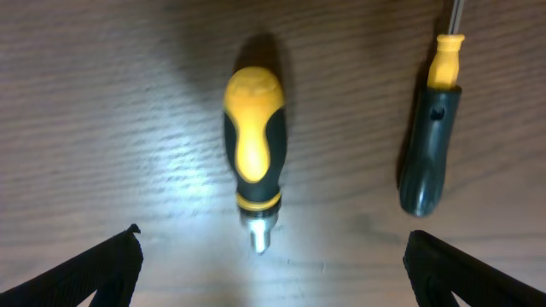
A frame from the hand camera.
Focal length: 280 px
* **the surface at (64,283) observed depth (centimeters):** 6.4
* **distance camera to the stubby screwdriver located at (253,145) (centimeters):** 11.8
* **the slim screwdriver located at (428,153) range from camera (centimeters):** 14.3
* **the surface at (38,24)/the surface at (469,131) closer to camera:** surface at (38,24)
* **farther item, the surface at (44,26) vs the surface at (203,251):** surface at (203,251)
* **depth reading for the surface at (119,293) (centimeters):** 8.5
